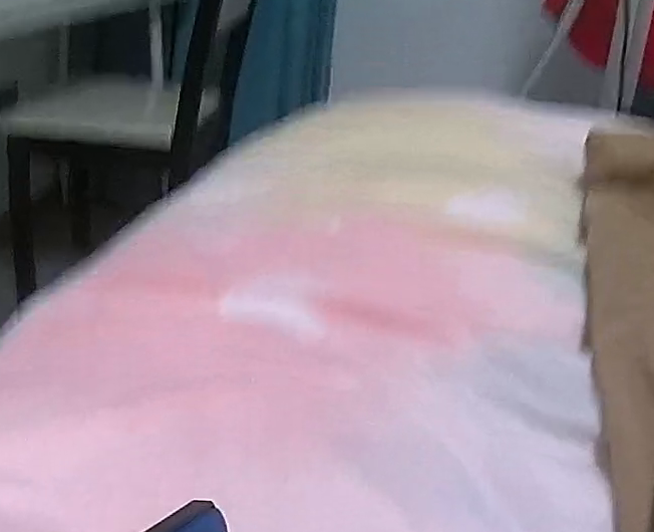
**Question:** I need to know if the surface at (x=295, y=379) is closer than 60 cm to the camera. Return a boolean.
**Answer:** True

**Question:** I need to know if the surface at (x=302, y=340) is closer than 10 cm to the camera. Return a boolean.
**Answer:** False

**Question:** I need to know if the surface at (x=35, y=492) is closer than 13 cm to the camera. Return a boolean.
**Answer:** False

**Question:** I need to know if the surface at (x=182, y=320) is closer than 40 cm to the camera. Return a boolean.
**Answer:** True

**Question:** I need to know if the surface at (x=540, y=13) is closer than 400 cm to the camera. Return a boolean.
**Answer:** True

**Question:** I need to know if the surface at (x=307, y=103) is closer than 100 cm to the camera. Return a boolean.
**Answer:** False

